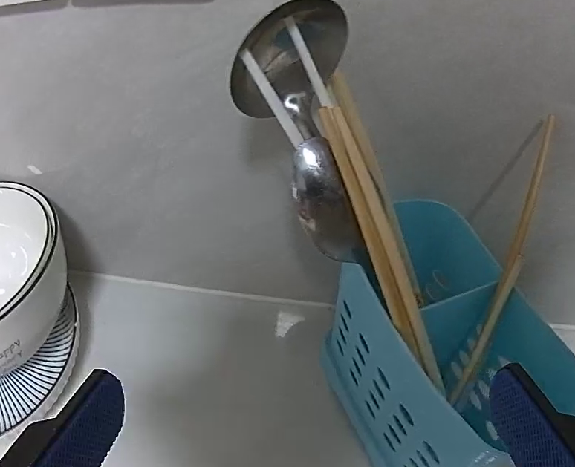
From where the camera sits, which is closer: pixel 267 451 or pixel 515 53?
pixel 515 53

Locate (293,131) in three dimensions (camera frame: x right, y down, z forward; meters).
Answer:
(0.002, -0.045, 0.198)

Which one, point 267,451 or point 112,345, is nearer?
point 267,451

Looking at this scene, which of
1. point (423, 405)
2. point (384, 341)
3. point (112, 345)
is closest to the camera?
point (423, 405)

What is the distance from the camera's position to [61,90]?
0.26 meters

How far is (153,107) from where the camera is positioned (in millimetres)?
262

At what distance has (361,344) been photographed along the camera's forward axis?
0.26 m

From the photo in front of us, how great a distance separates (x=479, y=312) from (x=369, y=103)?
0.13 metres

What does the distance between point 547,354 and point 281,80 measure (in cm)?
19.3

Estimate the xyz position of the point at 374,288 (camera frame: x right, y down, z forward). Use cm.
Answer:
(4.6, 2.9, 23.6)

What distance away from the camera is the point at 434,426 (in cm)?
19.4

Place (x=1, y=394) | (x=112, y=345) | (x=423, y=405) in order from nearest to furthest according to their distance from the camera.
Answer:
(x=423, y=405), (x=1, y=394), (x=112, y=345)

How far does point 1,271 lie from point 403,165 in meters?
0.30

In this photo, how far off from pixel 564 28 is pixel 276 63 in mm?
157

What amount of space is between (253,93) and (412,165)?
12.6 centimetres

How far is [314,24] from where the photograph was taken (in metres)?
0.19

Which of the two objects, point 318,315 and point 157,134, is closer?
point 157,134

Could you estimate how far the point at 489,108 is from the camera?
23.7 cm

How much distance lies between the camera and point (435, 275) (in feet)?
0.94

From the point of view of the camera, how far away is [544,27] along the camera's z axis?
0.20 meters

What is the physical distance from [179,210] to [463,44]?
0.22m

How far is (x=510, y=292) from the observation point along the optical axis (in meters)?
0.23

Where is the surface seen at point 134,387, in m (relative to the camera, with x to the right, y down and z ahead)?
(-0.114, 0.112, 0.311)
